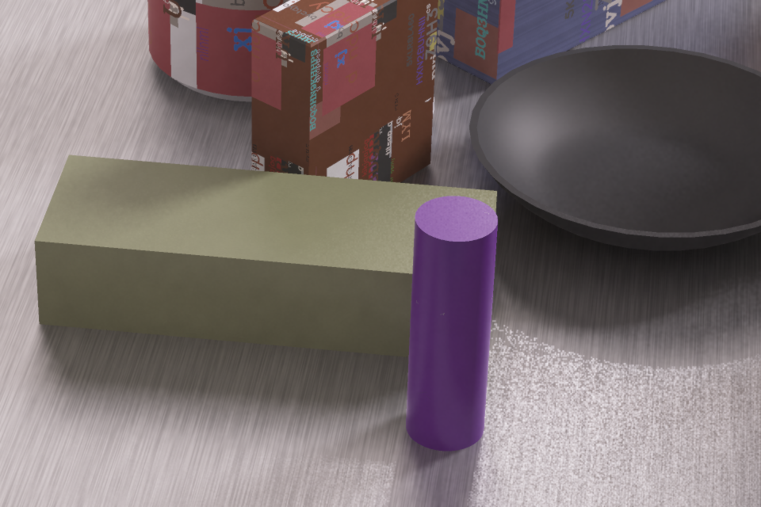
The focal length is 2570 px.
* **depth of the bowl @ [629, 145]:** 102 centimeters.
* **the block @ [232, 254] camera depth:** 90 centimeters.
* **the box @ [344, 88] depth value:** 95 centimeters.
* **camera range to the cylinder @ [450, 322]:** 84 centimeters.
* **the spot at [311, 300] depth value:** 90 centimeters.
